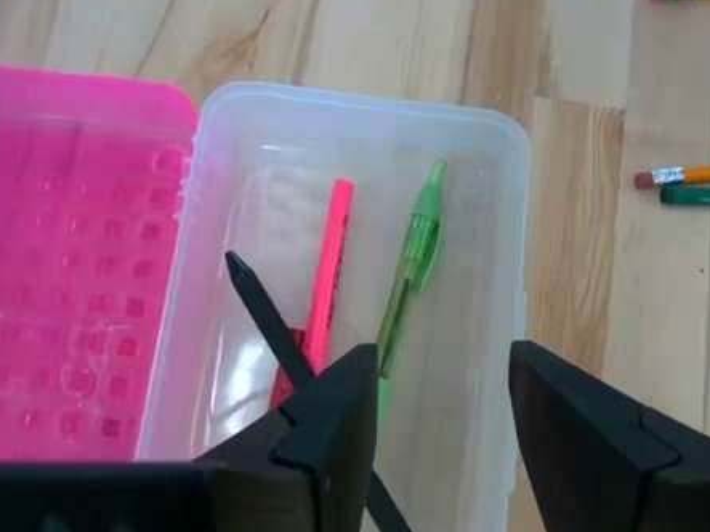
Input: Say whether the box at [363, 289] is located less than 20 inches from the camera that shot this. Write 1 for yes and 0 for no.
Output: 1
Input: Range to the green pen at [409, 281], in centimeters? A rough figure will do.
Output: 22 centimeters.
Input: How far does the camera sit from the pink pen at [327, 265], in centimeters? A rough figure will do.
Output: 22 centimeters.
